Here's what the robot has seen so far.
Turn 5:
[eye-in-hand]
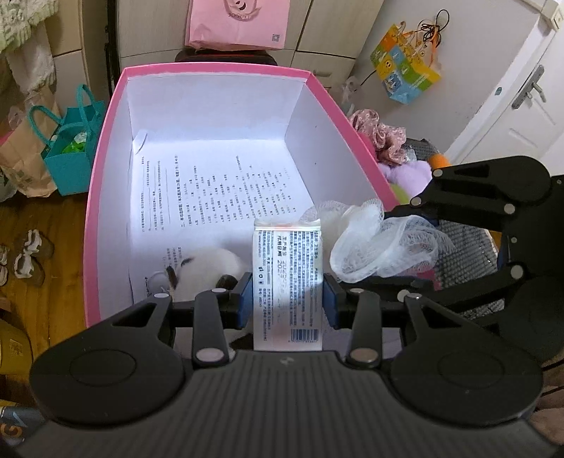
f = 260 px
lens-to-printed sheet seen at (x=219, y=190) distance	273 millimetres
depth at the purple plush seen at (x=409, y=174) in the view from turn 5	333 millimetres
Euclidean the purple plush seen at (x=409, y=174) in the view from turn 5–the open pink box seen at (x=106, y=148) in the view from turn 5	349 millimetres
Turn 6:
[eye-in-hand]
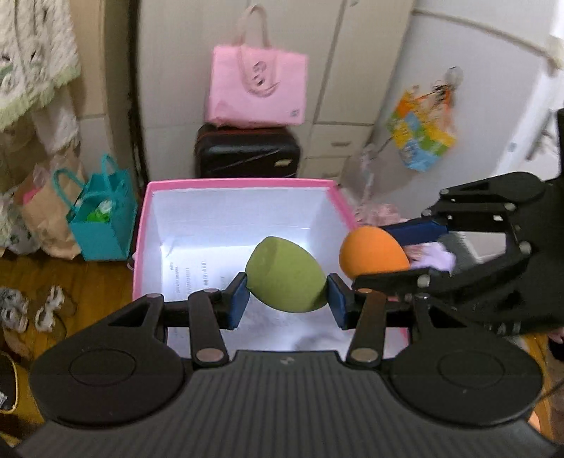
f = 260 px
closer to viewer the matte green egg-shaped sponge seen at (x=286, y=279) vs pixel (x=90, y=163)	The matte green egg-shaped sponge seen at (x=286, y=279)
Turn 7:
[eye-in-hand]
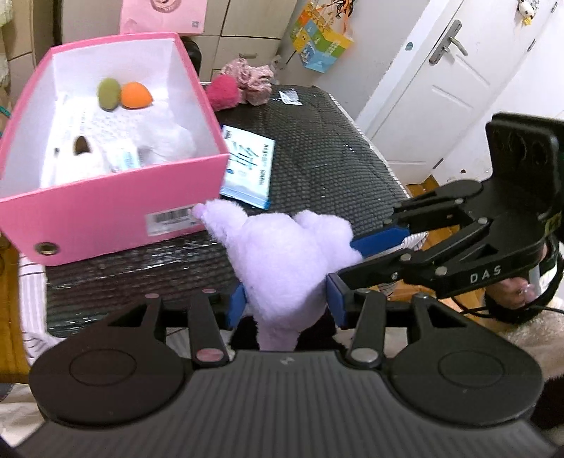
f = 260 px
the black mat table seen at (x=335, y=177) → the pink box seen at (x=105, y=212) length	313 millimetres
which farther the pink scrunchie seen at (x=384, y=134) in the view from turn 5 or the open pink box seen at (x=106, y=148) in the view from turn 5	The pink scrunchie
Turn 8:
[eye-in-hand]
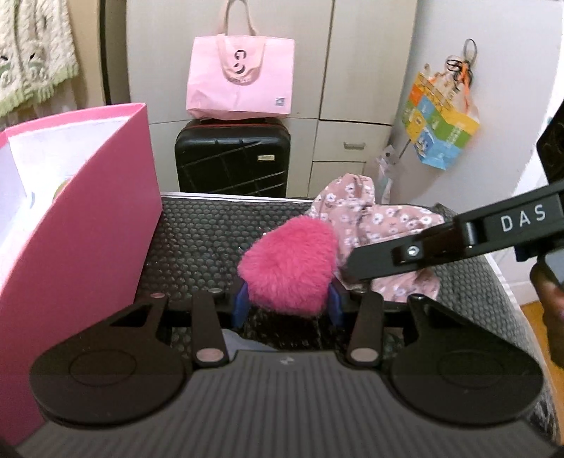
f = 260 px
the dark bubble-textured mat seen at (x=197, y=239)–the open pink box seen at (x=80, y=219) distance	128 millimetres
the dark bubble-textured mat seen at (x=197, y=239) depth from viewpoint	223 millimetres
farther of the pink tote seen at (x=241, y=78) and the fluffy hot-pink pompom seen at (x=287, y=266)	The pink tote
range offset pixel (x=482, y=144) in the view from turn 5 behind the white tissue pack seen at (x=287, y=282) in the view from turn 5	630 millimetres
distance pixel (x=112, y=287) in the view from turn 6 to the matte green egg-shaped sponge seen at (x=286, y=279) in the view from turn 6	1034 millimetres
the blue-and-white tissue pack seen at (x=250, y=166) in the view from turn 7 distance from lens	321 millimetres
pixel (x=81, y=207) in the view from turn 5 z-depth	840 millimetres
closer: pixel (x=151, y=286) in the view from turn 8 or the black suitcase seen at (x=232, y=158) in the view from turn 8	Pixel (x=151, y=286) in the view from turn 8
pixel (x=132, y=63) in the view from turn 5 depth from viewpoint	697 millimetres
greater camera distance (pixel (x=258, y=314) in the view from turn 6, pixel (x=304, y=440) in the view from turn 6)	Pixel (x=258, y=314) in the view from turn 6
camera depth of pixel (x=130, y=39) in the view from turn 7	265 millimetres
